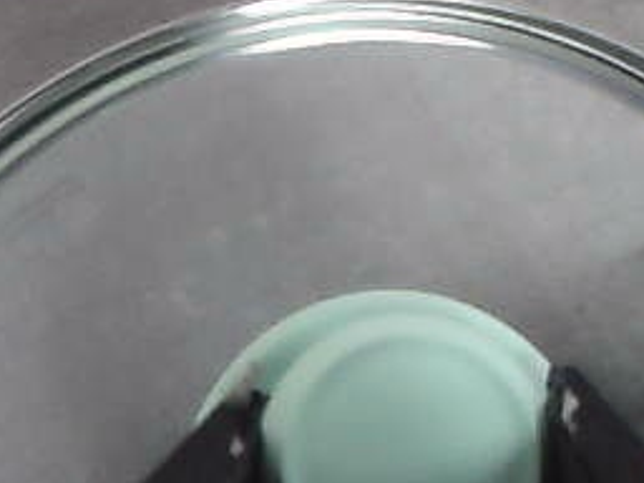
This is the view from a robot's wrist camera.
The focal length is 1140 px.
> Guess how far the surface at (612, 358) is from the lens. A rough figure will do.
About 441 millimetres.
> What's the z-distance of the surface at (252, 471) from the camera? A rough figure will do.
About 109 millimetres.
> At what distance from the camera does the surface at (245, 242) appear? A rough figure will do.
About 446 millimetres.
